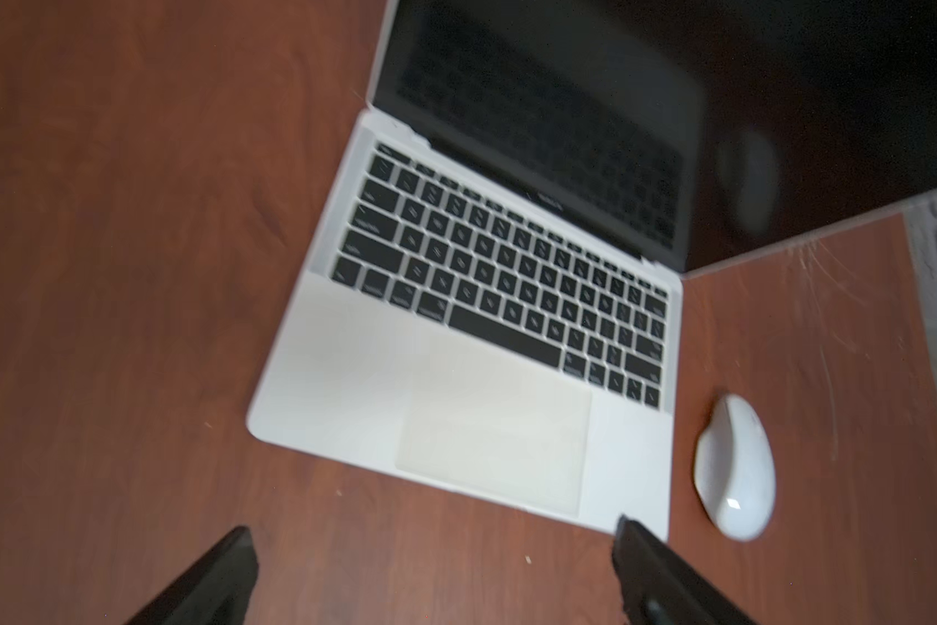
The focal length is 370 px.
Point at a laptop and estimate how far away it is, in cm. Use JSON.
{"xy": [471, 363], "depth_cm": 25.5}
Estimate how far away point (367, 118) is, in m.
0.253
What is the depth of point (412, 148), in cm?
26.3
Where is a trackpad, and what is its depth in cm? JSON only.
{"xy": [497, 416], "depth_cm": 25.6}
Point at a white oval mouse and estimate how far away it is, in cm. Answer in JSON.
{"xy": [733, 456], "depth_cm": 30.9}
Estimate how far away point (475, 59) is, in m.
0.215
